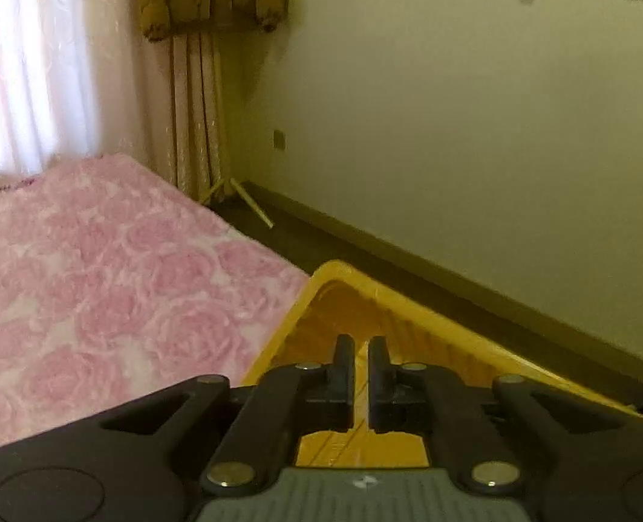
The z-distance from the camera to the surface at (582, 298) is 115.7 cm.
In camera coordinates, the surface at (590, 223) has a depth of 105.7 cm.
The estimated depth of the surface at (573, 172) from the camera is 104.4 cm.
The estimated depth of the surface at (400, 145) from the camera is 147.4 cm.
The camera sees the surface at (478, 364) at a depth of 25.6 cm.
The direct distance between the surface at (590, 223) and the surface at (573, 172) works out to 14.9 cm.
